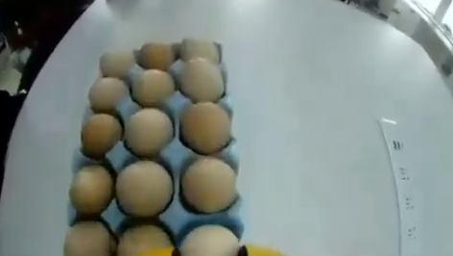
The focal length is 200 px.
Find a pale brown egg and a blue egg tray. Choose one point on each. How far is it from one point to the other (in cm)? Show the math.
Pale brown egg: pixel (205, 121), depth ≈ 14.7 cm
Blue egg tray: pixel (180, 218), depth ≈ 13.4 cm
Offset across the image ≈ 7.0 cm
Depth offset = 14.7 - 13.4 = 1.3 cm
Distance = sqrt(offset across the image^2 + depth offset^2) = sqrt(7.0^2 + 1.3^2) = 7.1 cm
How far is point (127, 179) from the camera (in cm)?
12.7
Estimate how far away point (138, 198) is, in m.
0.124
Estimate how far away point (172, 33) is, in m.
0.268
